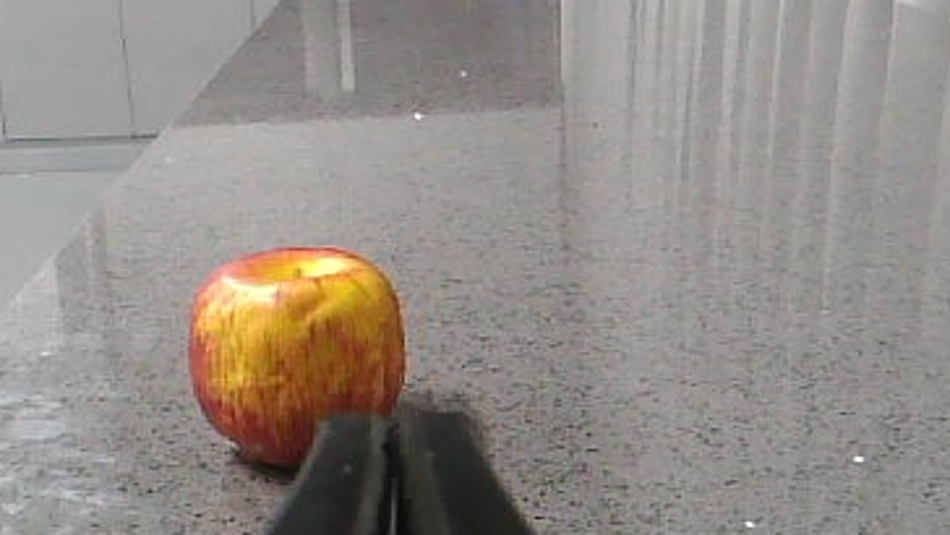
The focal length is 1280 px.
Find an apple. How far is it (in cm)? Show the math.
Position in the image: (296, 353)
Endpoints: (189, 357), (405, 357)
Apparent span = 405 − 189 = 216 px
True span ≈ 7.1 cm
Depth = focal length × true span ÷ apparent span = 1280 × 7.1 ÷ 216 = 42.1 cm
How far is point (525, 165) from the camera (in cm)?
78.7
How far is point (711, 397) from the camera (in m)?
0.465
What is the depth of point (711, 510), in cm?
39.1
